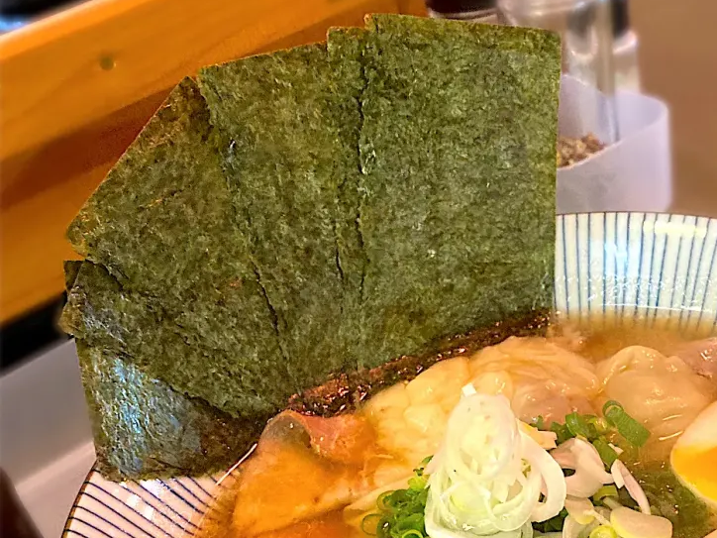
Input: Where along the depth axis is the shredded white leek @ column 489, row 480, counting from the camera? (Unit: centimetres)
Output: 38.4
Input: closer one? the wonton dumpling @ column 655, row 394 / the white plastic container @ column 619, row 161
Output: wonton dumpling
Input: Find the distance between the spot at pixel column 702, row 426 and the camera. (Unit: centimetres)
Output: 44.4
